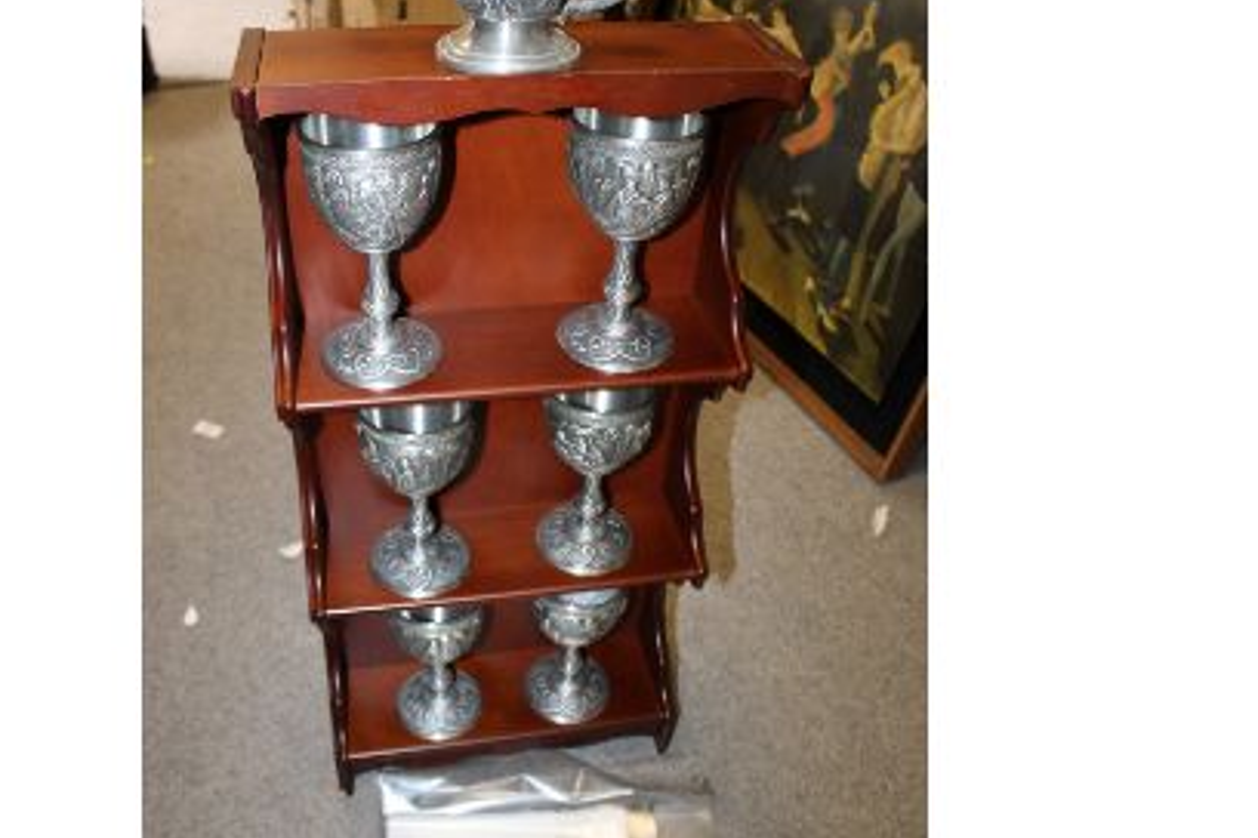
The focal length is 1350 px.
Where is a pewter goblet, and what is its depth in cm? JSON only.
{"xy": [374, 226], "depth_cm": 77.0}
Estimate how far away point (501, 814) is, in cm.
103.7
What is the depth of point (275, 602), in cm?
124.5
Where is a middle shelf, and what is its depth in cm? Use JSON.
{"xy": [501, 506], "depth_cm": 100.6}
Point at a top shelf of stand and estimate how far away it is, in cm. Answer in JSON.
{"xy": [448, 97], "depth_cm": 72.6}
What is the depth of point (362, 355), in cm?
82.1
